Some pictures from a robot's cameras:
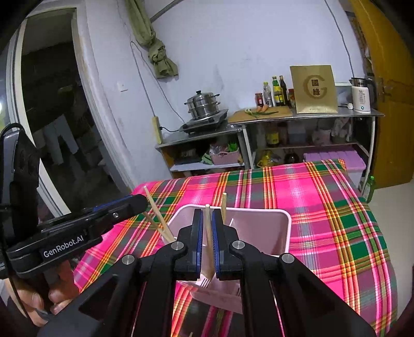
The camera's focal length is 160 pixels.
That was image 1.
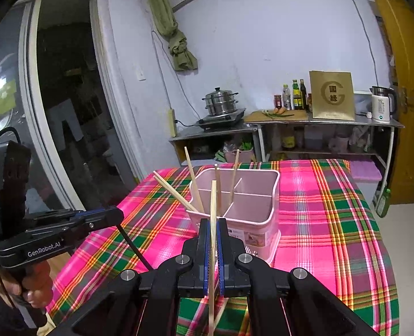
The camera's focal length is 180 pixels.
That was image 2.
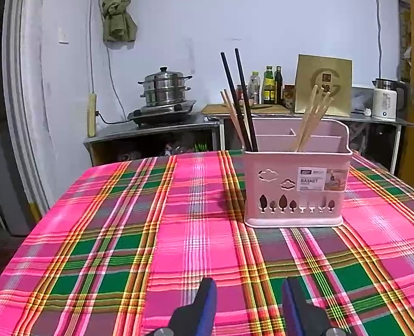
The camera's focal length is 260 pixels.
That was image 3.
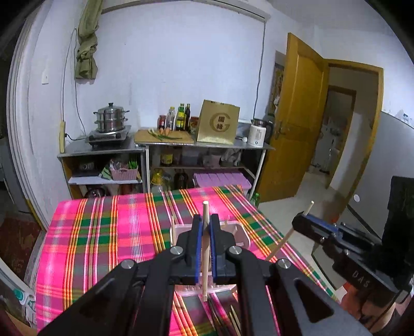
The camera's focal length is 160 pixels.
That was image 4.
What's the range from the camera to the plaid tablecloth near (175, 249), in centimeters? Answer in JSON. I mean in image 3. {"value_cm": 32.3}
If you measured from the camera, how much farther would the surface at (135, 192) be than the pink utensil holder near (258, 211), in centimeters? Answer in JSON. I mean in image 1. {"value_cm": 44.9}
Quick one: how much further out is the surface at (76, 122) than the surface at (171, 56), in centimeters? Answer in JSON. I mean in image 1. {"value_cm": 73.7}
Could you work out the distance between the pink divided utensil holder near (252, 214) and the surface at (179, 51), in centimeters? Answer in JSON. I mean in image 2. {"value_cm": 165.6}
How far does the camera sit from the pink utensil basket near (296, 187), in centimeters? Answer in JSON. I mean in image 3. {"value_cm": 32.8}
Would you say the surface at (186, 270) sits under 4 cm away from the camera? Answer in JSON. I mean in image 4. {"value": false}
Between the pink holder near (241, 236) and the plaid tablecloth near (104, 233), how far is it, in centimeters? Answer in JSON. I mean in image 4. {"value_cm": 38.3}
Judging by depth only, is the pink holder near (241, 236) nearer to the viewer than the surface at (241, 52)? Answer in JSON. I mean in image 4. {"value": true}
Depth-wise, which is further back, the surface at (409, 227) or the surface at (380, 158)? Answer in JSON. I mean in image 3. {"value": "surface at (380, 158)"}
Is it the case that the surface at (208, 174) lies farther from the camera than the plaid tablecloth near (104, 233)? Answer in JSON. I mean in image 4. {"value": true}
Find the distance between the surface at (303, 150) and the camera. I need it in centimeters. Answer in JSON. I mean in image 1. {"value_cm": 119.3}
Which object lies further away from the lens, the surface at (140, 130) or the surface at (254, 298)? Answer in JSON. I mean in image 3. {"value": "surface at (140, 130)"}
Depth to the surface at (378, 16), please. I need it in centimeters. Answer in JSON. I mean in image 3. {"value_cm": 132.8}
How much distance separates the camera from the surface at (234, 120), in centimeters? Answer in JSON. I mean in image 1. {"value_cm": 101.1}
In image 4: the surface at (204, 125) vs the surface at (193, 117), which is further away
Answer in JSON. {"value": "surface at (193, 117)"}
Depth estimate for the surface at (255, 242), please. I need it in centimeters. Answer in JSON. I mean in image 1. {"value_cm": 18.8}
